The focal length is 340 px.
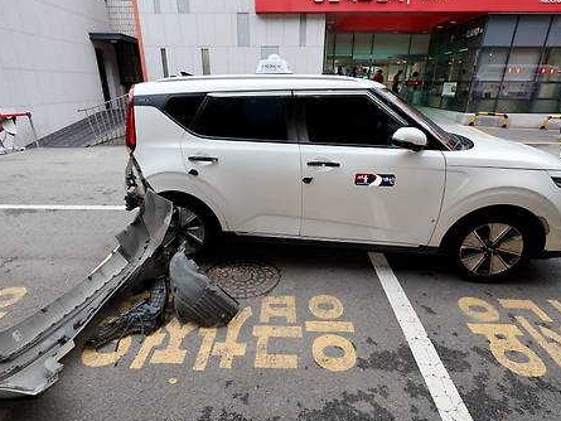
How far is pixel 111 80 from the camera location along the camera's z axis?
17.4m

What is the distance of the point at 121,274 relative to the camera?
294 cm

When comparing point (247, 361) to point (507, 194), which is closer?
point (247, 361)

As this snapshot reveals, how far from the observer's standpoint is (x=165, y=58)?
47.9ft

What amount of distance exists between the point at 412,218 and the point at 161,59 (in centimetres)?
1473

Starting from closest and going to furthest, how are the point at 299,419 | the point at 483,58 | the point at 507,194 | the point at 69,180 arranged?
the point at 299,419
the point at 507,194
the point at 69,180
the point at 483,58

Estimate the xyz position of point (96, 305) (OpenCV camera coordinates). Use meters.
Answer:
(-1.43, 0.74, 2.60)

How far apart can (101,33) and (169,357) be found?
680 inches

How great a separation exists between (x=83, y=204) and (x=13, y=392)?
4173 millimetres

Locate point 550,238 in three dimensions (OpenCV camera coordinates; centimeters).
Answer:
(250, 26, 315)

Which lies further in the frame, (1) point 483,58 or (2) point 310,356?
(1) point 483,58

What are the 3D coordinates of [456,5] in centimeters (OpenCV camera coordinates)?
(663, -770, 1262)

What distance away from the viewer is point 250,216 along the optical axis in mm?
3430

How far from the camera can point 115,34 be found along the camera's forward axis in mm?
14987

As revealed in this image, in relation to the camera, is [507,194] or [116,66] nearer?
[507,194]

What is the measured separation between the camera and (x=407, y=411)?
6.87 feet

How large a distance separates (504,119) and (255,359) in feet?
50.7

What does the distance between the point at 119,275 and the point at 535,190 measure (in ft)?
12.2

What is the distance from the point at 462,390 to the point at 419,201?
154 cm

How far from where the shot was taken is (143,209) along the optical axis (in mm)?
3322

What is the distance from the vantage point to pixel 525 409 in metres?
2.12

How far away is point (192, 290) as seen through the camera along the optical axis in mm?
2741

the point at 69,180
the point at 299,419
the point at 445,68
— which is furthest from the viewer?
the point at 445,68
